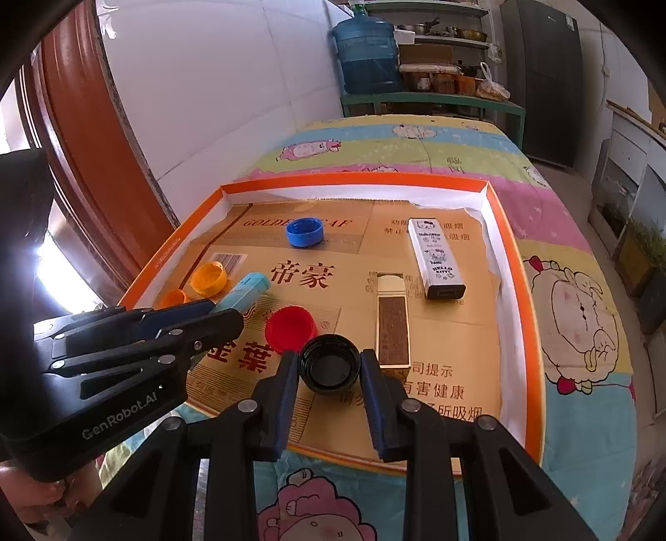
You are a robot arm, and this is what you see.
Q: What is the Euclidean distance between the surface at [262, 377] and the surface at [372, 73]?
Options: 29 inches | 47 inches | 122 inches | 76 inches
A: 47 inches
Q: Which is further off, the surface at [372, 73] or the surface at [275, 498]?
Options: the surface at [372, 73] | the surface at [275, 498]
A: the surface at [372, 73]
Q: How far away does the surface at [262, 377] sit from the point where this was shot?
Options: 6 inches | 3 inches
A: 6 inches
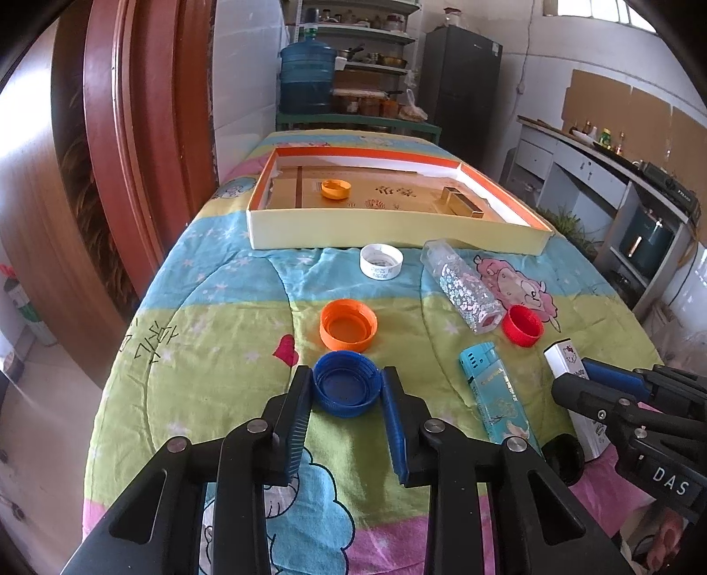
Q: What is the Euclidean distance between the surface at [515, 323] and the surface at [466, 296]?
Options: 4 inches | 2 inches | 8 inches
A: 2 inches
Q: Which is further off, the surface at [515, 323] or the surface at [386, 373]?
Options: the surface at [386, 373] | the surface at [515, 323]
A: the surface at [515, 323]
Q: How far away does the surface at [466, 296] sit from the point where this was shot?
Options: 6 inches | 4 inches
A: 6 inches
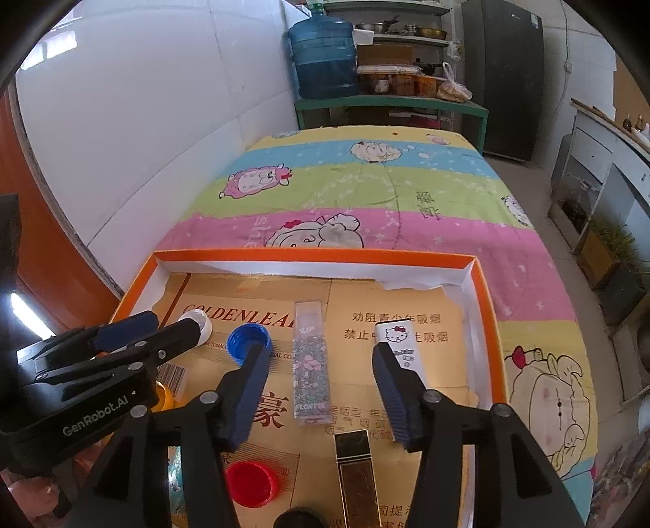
Q: What is the Euclidean distance between the surface at [284, 232] and the surface at [253, 163]?
Options: 37 inches | 10 inches | 19 inches | 73 inches
A: 10 inches
Q: Which is further off, the surface at [359, 89] or the surface at [253, 163]?
Options: the surface at [253, 163] | the surface at [359, 89]
A: the surface at [359, 89]
Q: How far away does the surface at [445, 146] sit from the point where this was shot?
Options: 8 inches | 15 inches
A: 15 inches
